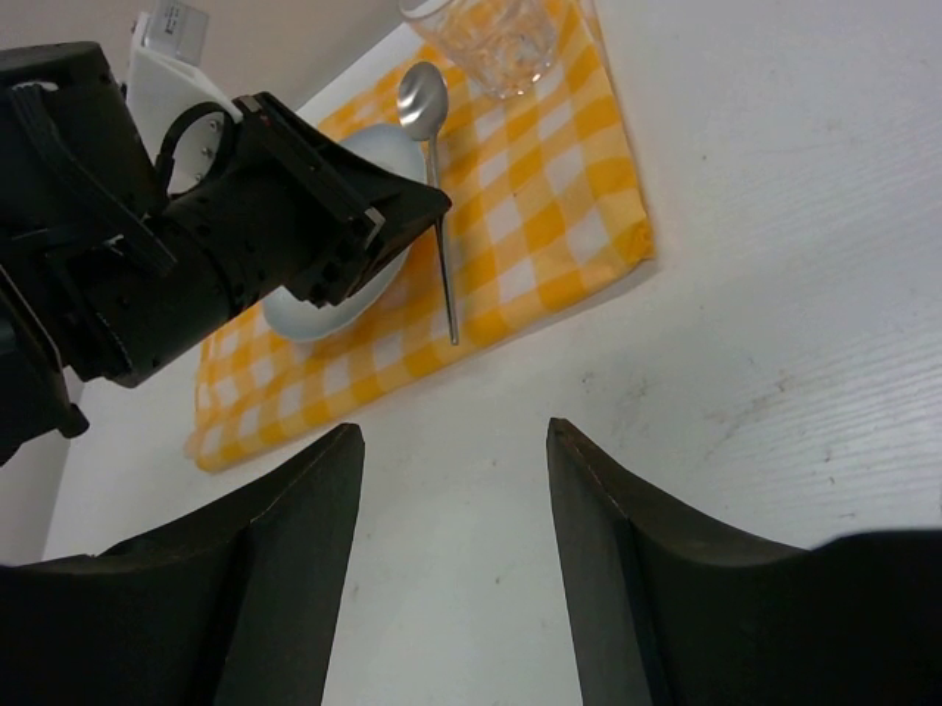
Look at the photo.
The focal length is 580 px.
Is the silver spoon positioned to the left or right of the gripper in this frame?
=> left
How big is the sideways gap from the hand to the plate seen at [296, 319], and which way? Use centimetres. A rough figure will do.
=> left by 13
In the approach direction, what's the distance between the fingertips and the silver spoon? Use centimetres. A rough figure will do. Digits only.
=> 30
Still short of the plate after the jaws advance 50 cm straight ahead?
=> No
